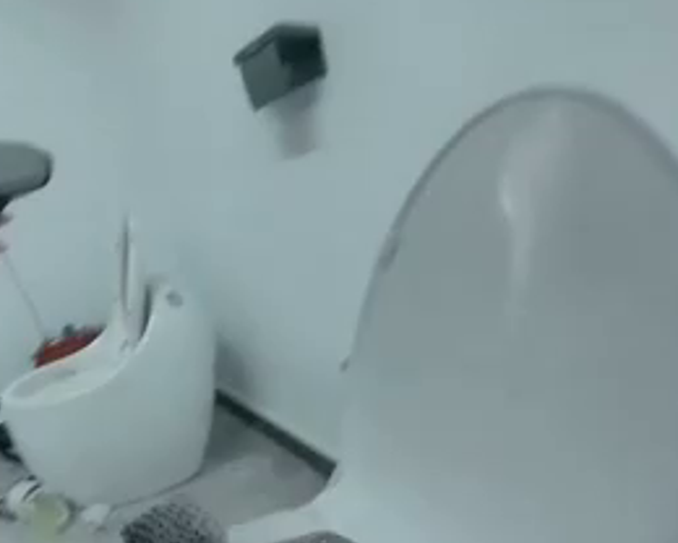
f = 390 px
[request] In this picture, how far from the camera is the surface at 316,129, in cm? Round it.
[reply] 96
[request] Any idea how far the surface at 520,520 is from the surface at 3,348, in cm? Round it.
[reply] 187
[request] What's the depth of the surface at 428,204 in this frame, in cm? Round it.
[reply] 43
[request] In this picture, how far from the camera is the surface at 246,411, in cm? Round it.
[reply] 146
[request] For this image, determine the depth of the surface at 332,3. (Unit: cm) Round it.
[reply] 83
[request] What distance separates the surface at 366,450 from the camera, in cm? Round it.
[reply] 47
